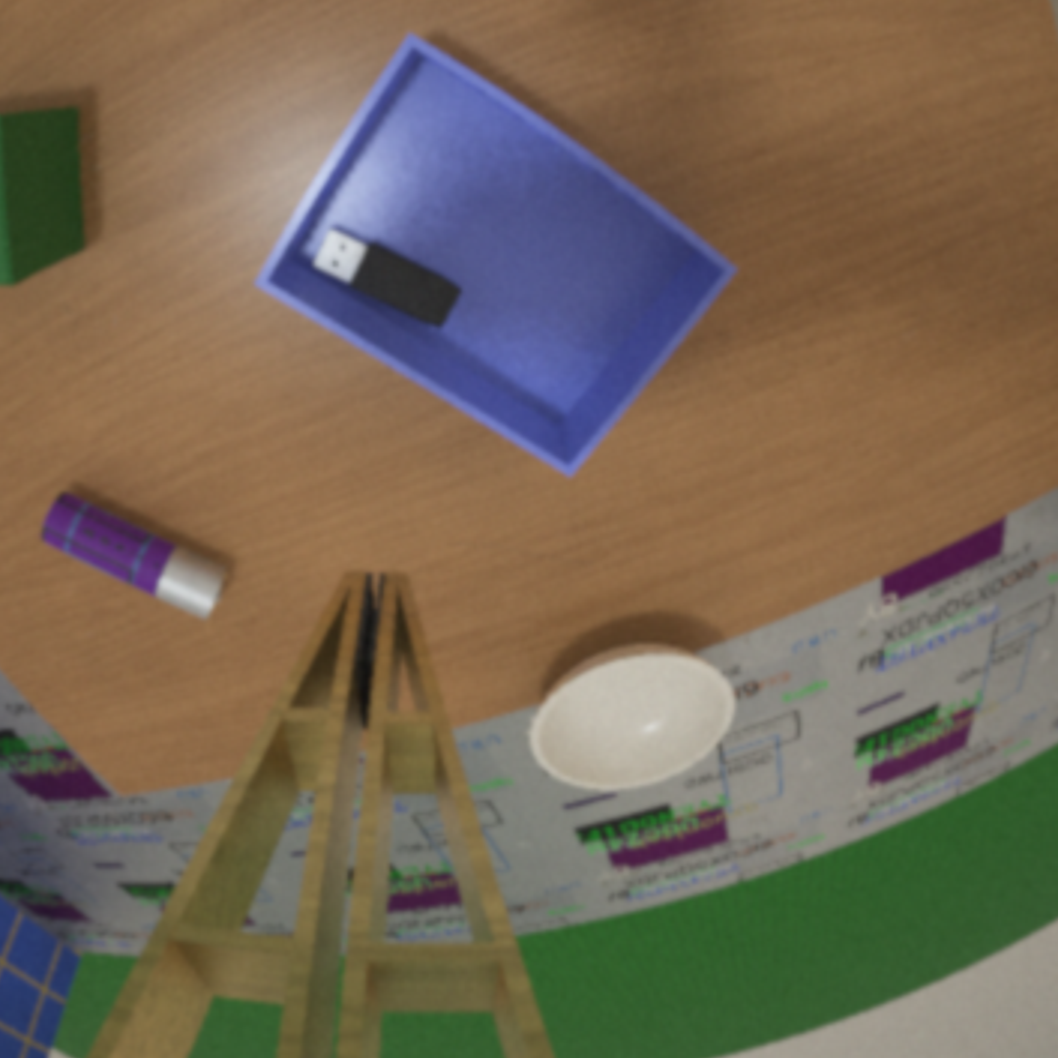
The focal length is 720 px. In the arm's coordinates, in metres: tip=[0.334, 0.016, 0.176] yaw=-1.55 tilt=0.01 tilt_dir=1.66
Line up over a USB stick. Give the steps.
USB stick: pixel (388, 277)
Spot straight below the gripper: (419, 327)
Offset right in the image ≈ -0.009 m
Offset up in the image ≈ 0.017 m
Image right, in the arm's axes = (cos(yaw), sin(yaw)) = (cos(-1.55), sin(-1.55)) = (0.021, -1.000)
Image up, in the arm's axes = (-sin(yaw), cos(yaw)) = (1.000, 0.021)
Move = offset right × image right + offset up × image up = -0.009 × (0.021, -1.000) + 0.017 × (1.000, 0.021) = (0.017, 0.009) m
Target = tip + move = (0.334, 0.016) + (0.017, 0.009) = (0.351, 0.025) m
Distance to move = √(0.017² + 0.009²) = 0.019 m
Lined up already (within 0.02 m)? 0.019 < 0.02, so yes
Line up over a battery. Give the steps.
Battery: pixel (133, 555)
Spot straight below the gripper: (419, 327)
Offset right in the image ≈ -0.105 m
Offset up in the image ≈ -0.077 m
Image right, in the arm's axes = (cos(yaw), sin(yaw)) = (cos(-1.55), sin(-1.55)) = (0.021, -1.000)
Image up, in the arm's axes = (-sin(yaw), cos(yaw)) = (1.000, 0.021)
Move = offset right × image right + offset up × image up = -0.105 × (0.021, -1.000) + (-0.077) × (1.000, 0.021) = (-0.079, 0.103) m
Target = tip + move = (0.334, 0.016) + (-0.079, 0.103) = (0.255, 0.119) m
Distance to move = √((-0.079)² + 0.103²) = 0.130 m
Lined up already (within 0.02 m)? 0.130 ≥ 0.02, so no
